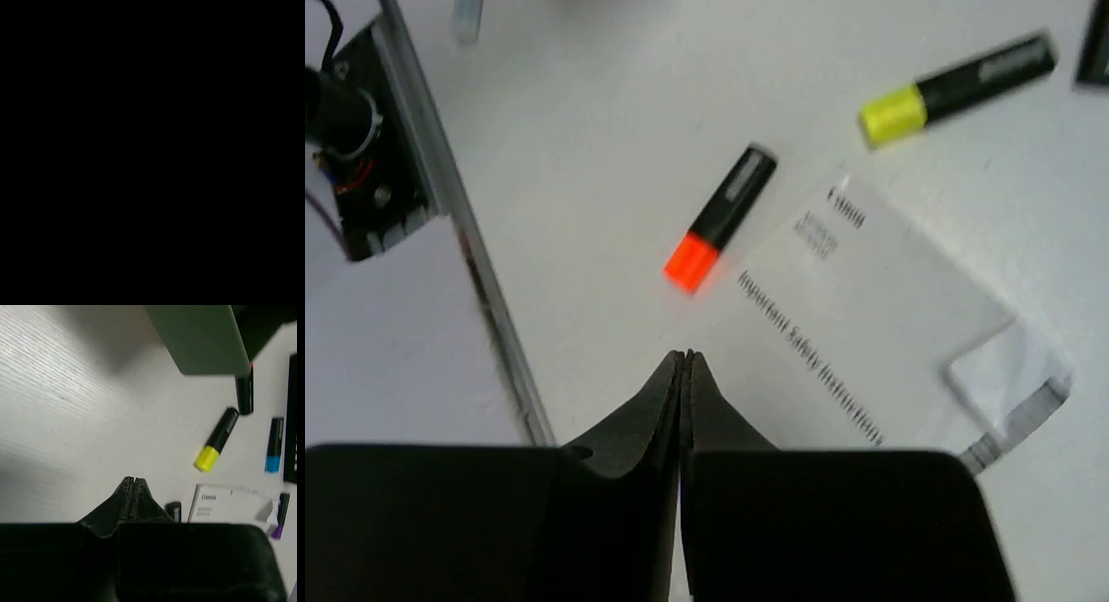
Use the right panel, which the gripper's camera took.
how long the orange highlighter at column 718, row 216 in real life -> 0.11 m
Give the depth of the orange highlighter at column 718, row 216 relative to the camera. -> 0.33 m
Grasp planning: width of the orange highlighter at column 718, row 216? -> 0.03 m
